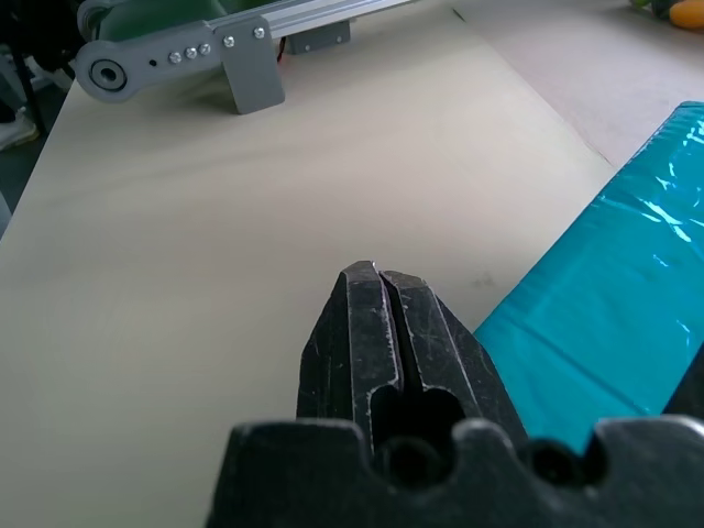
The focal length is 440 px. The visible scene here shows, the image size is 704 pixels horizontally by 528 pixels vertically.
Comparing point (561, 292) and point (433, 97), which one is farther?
point (433, 97)

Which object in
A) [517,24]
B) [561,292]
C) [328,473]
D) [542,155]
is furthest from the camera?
[517,24]

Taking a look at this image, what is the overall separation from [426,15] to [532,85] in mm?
159

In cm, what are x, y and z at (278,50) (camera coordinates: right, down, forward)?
(-6.2, -19.8, 40.3)

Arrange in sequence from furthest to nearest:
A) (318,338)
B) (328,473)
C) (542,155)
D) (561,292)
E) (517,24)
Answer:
(517,24) > (542,155) > (561,292) > (318,338) > (328,473)

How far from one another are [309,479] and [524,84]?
0.35 metres

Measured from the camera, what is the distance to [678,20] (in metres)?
0.35

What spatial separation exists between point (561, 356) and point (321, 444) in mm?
65

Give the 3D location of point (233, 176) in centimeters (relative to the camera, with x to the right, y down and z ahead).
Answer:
(-7.6, -6.0, 29.7)

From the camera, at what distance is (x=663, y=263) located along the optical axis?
111mm

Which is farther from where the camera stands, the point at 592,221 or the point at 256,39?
the point at 256,39

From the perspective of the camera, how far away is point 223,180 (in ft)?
0.97

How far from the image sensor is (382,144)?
30.0 centimetres

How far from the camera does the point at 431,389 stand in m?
0.06

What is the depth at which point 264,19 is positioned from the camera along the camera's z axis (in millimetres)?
321

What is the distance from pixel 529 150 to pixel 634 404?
220mm

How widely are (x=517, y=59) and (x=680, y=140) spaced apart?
25.0 cm

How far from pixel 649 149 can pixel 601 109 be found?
0.19 m

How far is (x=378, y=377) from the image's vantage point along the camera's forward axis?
0.203 feet

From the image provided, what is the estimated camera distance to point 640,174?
5.21 inches

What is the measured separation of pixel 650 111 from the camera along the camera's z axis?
0.29 metres

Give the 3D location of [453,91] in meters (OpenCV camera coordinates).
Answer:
(0.083, -0.132, 0.333)
